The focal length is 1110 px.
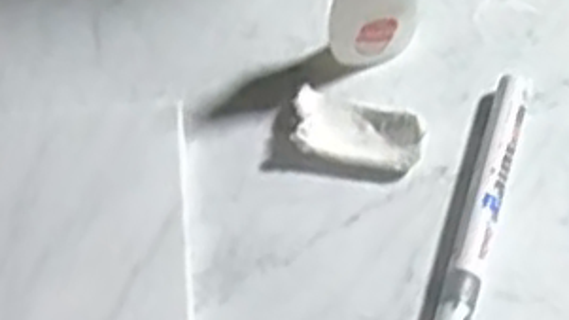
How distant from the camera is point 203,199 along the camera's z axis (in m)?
0.492

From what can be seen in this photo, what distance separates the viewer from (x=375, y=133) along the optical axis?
504mm

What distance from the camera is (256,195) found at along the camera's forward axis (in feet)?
1.625

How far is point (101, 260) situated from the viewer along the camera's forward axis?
1.554 ft

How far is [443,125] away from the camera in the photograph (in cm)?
51.0

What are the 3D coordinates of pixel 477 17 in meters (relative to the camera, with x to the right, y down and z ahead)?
(0.094, -0.069, 0.540)

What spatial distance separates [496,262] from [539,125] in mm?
72

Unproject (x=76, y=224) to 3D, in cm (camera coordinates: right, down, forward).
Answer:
(-9.0, 2.8, 48.2)

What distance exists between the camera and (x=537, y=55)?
1.729 ft

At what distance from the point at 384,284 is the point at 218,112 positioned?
0.113 m

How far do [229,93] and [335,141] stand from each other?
5.9cm

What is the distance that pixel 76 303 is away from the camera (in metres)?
0.464

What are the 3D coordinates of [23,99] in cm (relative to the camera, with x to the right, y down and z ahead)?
(-12.1, -2.8, 51.5)

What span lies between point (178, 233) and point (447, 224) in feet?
0.381

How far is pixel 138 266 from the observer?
47.3cm

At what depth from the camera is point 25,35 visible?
21.25 inches

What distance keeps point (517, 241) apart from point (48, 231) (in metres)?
0.202

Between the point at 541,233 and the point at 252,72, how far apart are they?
153 millimetres
